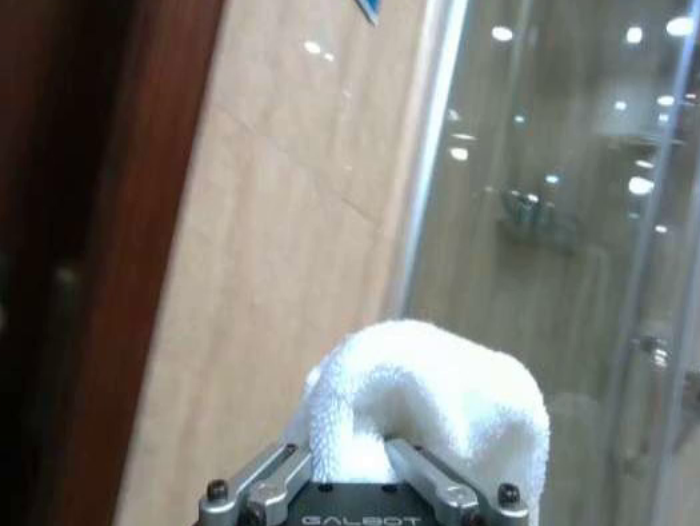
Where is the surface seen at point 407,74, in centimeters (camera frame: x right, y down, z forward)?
(10.2, -25.4, 80.1)

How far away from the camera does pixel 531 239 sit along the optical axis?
773mm

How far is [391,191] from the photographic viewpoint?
32.04 inches

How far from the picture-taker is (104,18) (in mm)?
421

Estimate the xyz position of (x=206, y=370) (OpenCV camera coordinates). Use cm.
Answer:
(-17.1, 9.5, 50.6)

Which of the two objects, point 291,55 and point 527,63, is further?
point 527,63

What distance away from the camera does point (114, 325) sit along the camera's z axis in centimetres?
39.4

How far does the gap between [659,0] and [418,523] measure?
88.1 cm

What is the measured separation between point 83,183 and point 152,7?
14.1 centimetres

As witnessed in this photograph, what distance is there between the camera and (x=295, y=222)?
60.2 cm

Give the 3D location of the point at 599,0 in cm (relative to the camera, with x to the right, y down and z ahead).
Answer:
(46.9, -37.0, 86.4)

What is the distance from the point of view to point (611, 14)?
80.8 cm

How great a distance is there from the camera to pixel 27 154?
407 mm

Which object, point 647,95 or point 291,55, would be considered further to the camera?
point 647,95

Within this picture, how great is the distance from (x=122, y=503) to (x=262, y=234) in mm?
277

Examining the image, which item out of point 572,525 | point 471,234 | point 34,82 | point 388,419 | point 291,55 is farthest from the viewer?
point 471,234

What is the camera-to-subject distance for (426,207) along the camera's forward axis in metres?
0.862

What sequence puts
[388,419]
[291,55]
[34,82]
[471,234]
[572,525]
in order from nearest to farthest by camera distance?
1. [388,419]
2. [34,82]
3. [291,55]
4. [572,525]
5. [471,234]

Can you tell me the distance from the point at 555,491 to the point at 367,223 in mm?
438

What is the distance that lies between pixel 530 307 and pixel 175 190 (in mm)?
590

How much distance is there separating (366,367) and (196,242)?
0.373m

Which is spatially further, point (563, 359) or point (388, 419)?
point (563, 359)

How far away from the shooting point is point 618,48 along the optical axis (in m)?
0.774
